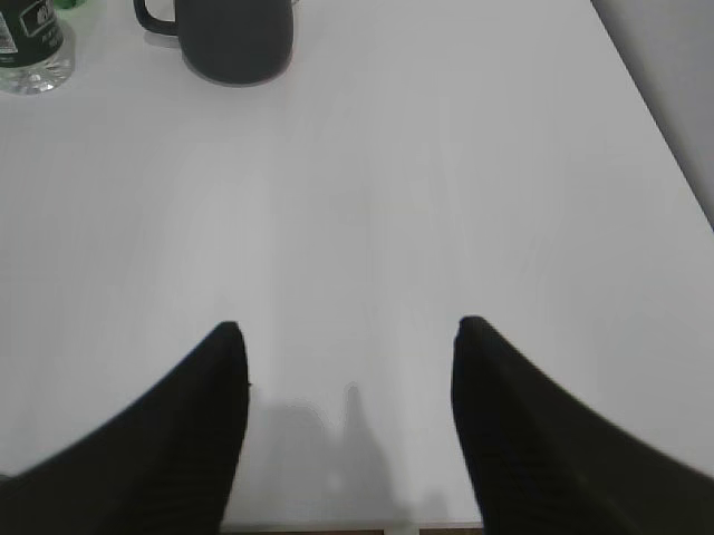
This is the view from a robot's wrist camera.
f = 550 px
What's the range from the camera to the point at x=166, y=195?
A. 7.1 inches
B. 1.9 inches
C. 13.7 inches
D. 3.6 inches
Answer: C. 13.7 inches
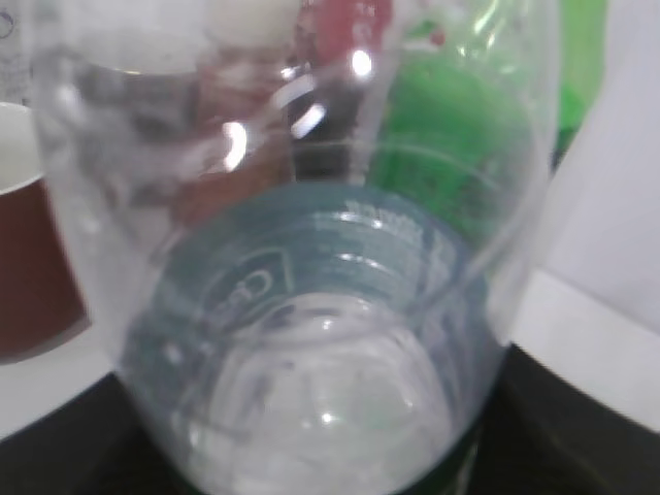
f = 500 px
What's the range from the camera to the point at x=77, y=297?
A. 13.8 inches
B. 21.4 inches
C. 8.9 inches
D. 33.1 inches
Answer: C. 8.9 inches
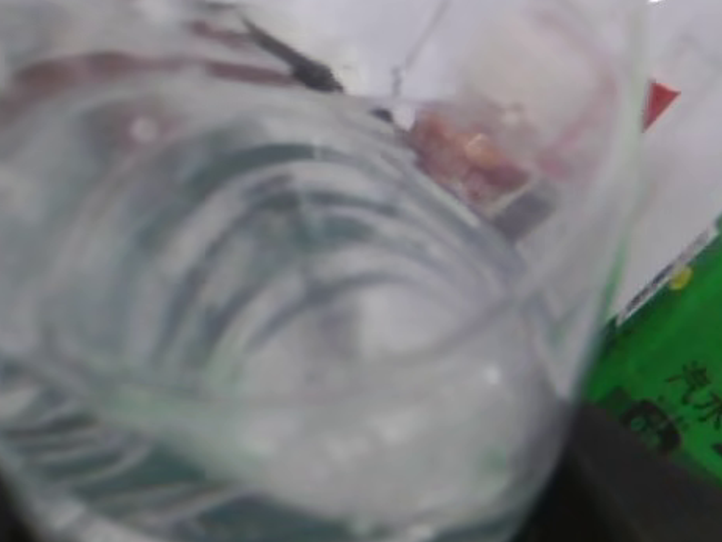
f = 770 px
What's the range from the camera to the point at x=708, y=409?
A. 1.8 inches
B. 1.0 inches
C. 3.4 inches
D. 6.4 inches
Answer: D. 6.4 inches
